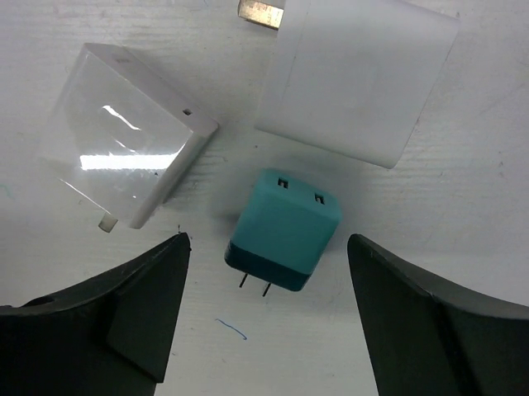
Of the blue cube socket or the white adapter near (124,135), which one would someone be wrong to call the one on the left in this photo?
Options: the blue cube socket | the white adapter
the blue cube socket
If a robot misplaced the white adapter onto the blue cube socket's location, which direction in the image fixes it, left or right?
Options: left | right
left
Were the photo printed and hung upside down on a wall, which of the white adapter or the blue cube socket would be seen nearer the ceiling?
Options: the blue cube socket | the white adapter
the blue cube socket
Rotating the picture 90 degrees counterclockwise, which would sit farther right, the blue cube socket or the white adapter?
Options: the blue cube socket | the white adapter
the blue cube socket
